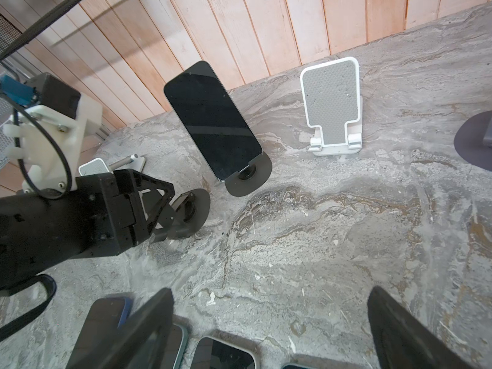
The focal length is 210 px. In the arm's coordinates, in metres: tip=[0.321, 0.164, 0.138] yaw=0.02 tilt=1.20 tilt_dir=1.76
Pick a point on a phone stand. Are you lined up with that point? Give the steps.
Phone stand: pixel (249, 179)
Spot straight below the gripper: (323, 330)
Offset right in the image ≈ -0.081 m
Offset up in the image ≈ 0.188 m
Image right, in the arm's axes = (cos(yaw), sin(yaw)) = (cos(0.02), sin(0.02)) = (1.000, 0.020)
Image up, in the arm's axes = (-sin(yaw), cos(yaw)) = (-0.020, 1.000)
Move = offset right * image right + offset up * image up = -0.081 * (1.000, 0.020) + 0.188 * (-0.020, 1.000) = (-0.085, 0.186) m
Target = tip + move = (0.321, 0.164) + (-0.085, 0.186) = (0.236, 0.350) m
Distance to move = sqrt((-0.085)^2 + 0.186^2) = 0.205 m
Lined up (within 0.02 m)? 0.205 >= 0.02, so no
